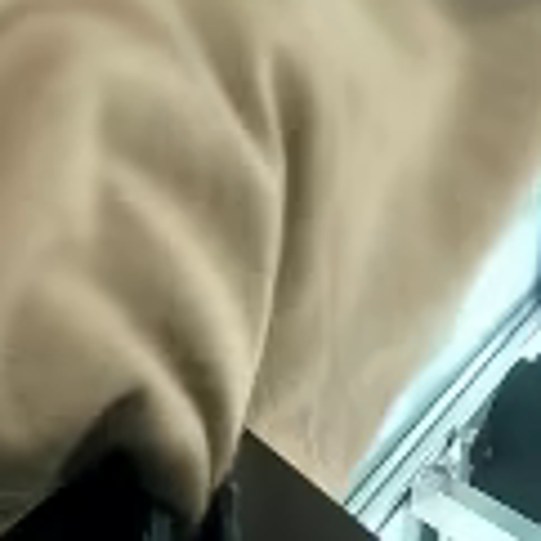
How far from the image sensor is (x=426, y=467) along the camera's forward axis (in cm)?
50.6

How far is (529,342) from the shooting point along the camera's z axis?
627 millimetres

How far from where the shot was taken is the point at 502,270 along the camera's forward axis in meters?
0.59

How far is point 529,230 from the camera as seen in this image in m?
0.62

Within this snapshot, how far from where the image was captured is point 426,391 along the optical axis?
0.53 m

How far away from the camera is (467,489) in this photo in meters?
0.50

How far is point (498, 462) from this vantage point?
551 millimetres

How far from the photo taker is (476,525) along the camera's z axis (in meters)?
0.48
